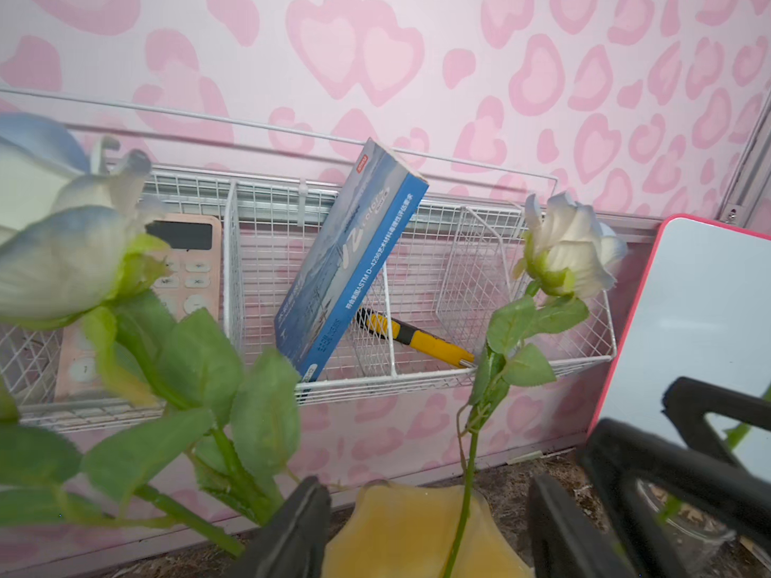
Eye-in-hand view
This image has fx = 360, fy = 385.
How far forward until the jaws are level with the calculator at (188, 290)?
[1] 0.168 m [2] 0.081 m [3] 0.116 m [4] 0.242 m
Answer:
1
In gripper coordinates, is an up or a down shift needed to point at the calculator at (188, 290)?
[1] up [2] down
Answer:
2
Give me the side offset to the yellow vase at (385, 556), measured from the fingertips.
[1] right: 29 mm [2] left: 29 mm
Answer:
2
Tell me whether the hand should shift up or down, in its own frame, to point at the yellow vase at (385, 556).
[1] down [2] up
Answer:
1
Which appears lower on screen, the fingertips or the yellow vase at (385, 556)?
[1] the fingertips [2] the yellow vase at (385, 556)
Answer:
2
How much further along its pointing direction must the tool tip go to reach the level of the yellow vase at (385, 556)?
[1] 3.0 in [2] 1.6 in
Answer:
1
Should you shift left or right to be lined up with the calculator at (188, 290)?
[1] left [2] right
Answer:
1
